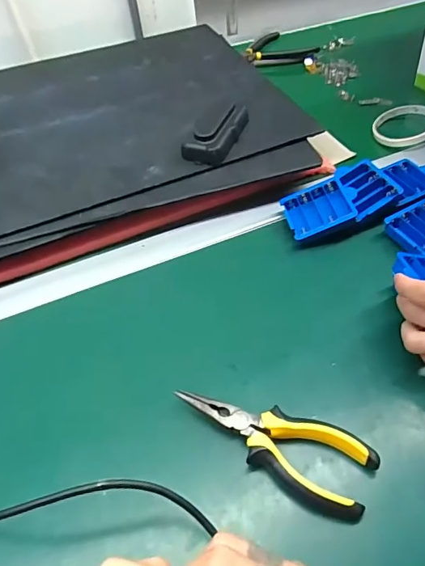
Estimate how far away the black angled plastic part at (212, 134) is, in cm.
51.9
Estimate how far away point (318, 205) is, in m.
0.486
